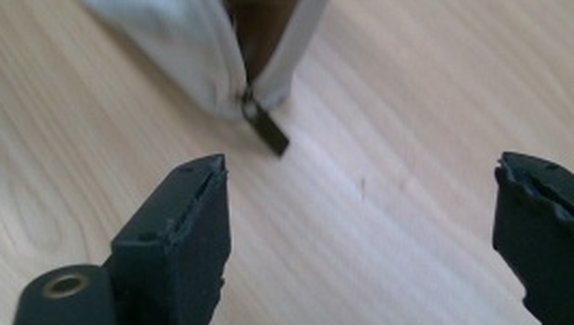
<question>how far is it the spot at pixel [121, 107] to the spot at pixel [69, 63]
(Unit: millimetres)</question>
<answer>I get 30 millimetres.</answer>
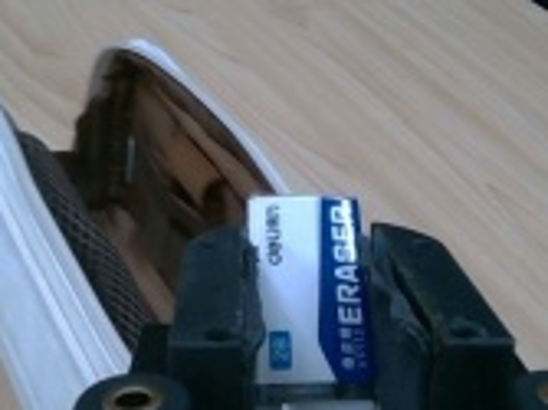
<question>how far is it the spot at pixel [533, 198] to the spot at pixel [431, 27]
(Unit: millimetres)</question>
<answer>I get 166 millimetres.</answer>
